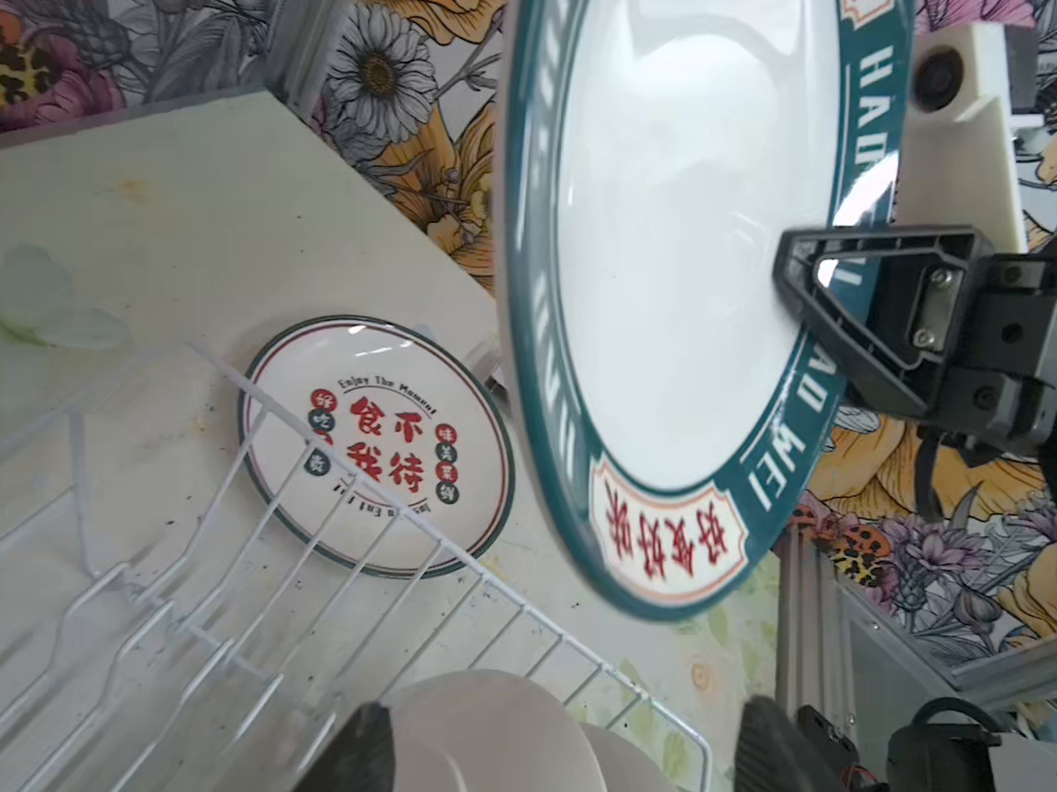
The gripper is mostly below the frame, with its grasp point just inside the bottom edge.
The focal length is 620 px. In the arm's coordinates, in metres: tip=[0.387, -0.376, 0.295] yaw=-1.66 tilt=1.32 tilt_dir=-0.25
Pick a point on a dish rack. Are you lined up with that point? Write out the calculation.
Dish rack: at (31, 698)
Where the gripper would land, going straight down: below the image
Offset right in the image ≈ -0.095 m
Offset up in the image ≈ 0.076 m
Image right, in the arm's axes = (cos(yaw), sin(yaw)) = (cos(-1.66), sin(-1.66)) = (-0.089, -0.996)
Image up, in the arm's axes = (-sin(yaw), cos(yaw)) = (0.996, -0.089)
Move = offset right × image right + offset up × image up = -0.095 × (-0.089, -0.996) + 0.076 × (0.996, -0.089) = (0.084, 0.088) m
New position = tip + move = (0.387, -0.376) + (0.084, 0.088) = (0.471, -0.288) m
Length of the move = √(0.084² + 0.088²) = 0.122 m
Lined up (within 0.02 m)? 0.122 ≥ 0.02, so no
